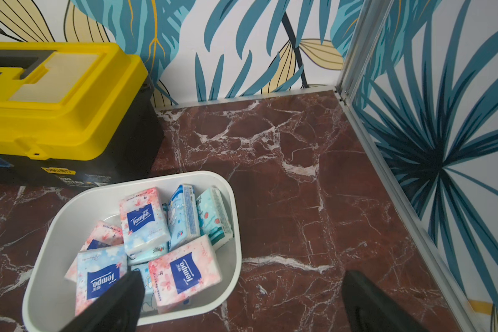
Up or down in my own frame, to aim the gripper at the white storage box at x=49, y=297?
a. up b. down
b
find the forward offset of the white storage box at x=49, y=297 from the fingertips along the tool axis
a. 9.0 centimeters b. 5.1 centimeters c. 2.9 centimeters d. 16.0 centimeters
a
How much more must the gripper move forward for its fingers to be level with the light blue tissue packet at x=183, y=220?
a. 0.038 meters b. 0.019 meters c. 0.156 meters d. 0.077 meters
c
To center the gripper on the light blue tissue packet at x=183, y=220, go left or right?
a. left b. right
a
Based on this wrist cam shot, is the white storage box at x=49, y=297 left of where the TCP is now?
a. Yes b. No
a
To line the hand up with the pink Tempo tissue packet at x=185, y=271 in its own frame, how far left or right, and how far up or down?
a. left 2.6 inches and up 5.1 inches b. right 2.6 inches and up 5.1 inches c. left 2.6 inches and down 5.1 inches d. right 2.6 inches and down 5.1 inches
c
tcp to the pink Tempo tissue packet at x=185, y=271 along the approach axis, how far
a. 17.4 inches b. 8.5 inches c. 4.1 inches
c
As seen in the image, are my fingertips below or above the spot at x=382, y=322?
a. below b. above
b
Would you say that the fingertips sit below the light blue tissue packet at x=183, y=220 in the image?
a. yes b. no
a
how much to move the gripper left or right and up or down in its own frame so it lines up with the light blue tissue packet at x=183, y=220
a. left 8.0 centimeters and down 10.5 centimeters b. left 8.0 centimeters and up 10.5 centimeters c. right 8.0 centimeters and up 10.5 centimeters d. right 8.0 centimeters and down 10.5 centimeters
a
